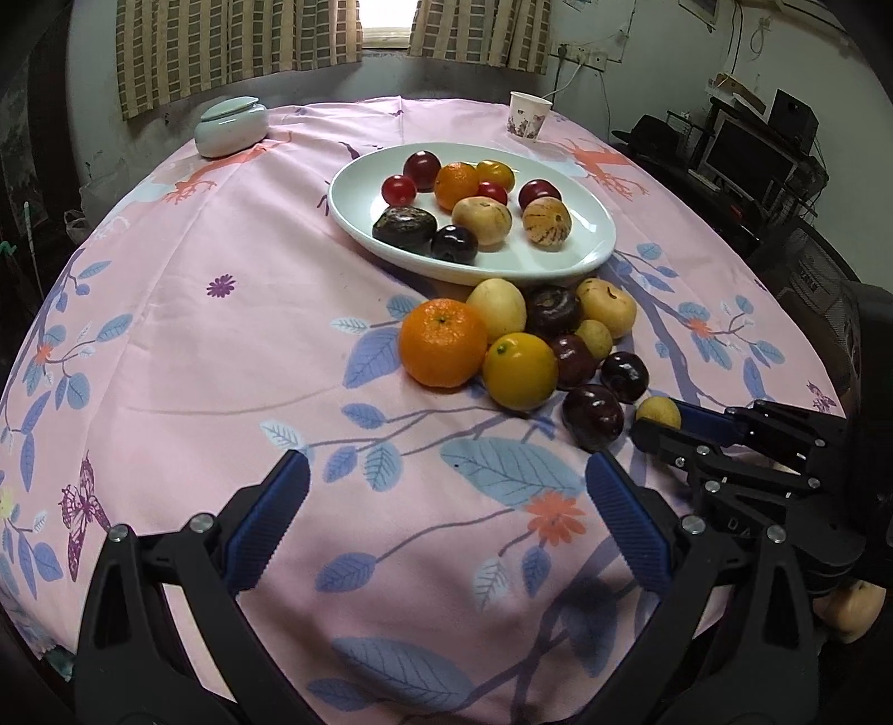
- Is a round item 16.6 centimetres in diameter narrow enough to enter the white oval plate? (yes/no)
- Yes
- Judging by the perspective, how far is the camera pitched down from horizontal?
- 53°
